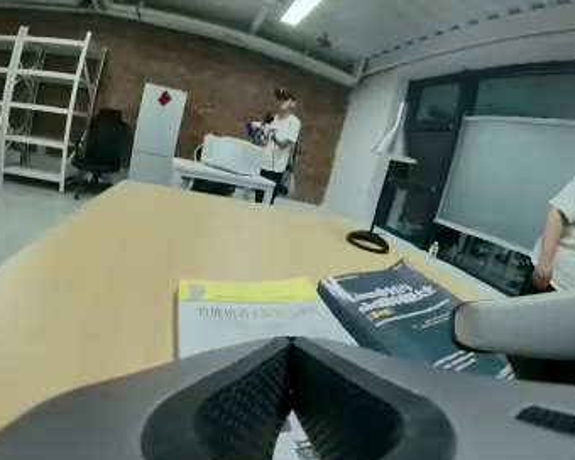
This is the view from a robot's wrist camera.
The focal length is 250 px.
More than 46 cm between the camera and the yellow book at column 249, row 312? No
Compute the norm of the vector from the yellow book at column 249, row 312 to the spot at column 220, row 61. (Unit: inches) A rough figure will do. Approximately 156 in
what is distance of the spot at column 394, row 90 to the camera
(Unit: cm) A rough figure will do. Approximately 300 cm
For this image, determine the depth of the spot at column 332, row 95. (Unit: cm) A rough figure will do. Approximately 388 cm
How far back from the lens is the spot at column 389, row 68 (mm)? Approximately 3060 mm
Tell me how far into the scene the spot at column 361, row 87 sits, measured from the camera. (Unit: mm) Approximately 3673 mm
